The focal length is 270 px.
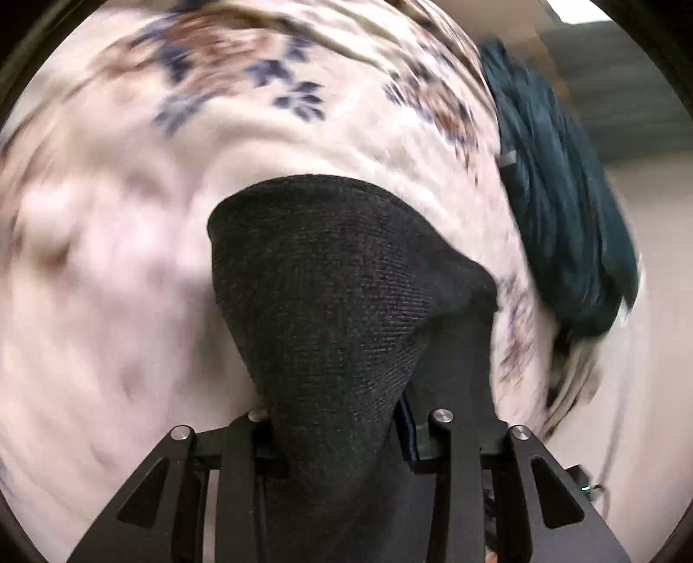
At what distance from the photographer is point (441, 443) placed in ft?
0.233

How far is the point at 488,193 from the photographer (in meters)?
0.334

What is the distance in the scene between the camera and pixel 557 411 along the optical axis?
55.8 centimetres

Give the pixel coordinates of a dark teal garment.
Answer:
(558, 208)

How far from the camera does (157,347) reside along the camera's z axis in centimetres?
9.4

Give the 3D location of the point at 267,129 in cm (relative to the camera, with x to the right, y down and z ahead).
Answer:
(-4.9, -9.8, 13.2)

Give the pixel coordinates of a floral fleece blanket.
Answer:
[108, 259]

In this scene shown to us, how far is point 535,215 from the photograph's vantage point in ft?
1.292

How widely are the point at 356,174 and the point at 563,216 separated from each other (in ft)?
1.539

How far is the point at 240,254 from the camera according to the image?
84 millimetres

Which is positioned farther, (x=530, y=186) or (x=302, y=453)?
(x=530, y=186)

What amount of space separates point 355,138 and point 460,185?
0.533 ft

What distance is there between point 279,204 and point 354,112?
0.537 feet

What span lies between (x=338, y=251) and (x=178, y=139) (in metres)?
0.108

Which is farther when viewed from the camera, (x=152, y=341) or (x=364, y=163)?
(x=364, y=163)

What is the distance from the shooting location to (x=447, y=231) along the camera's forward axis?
0.250m

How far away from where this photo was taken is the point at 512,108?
1.411 ft

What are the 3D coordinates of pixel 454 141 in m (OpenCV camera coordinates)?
(0.139, -0.200, 0.290)

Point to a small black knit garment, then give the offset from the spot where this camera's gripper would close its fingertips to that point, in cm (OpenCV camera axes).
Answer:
(338, 295), offset (-0.3, -3.4, -4.7)

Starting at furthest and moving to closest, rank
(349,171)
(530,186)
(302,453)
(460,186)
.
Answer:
(530,186), (460,186), (349,171), (302,453)
